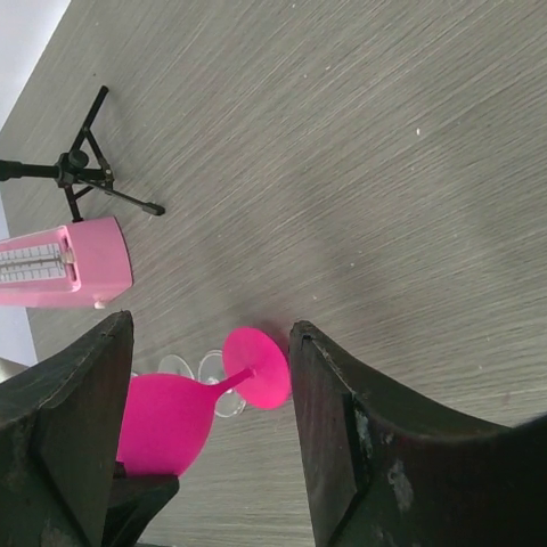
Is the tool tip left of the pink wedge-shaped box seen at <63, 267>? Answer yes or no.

No

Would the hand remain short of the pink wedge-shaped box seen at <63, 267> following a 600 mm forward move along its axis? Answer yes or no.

No

